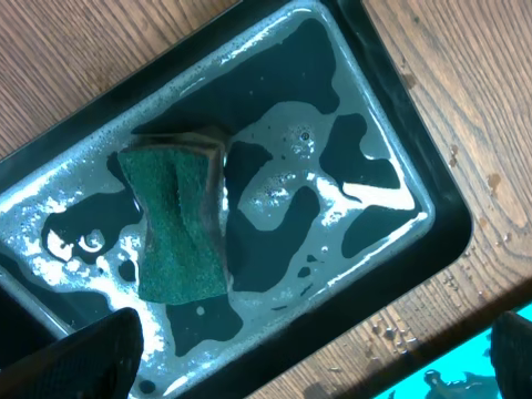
| TCP centering move for the sponge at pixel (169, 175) (inches) | left by 3.1, up by 0.0 |
| the black tray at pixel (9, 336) distance (gripper tips) (inches) | 8.5 |
| forward distance from the fingertips along the tool axis to the sponge (inches) | 4.2 |
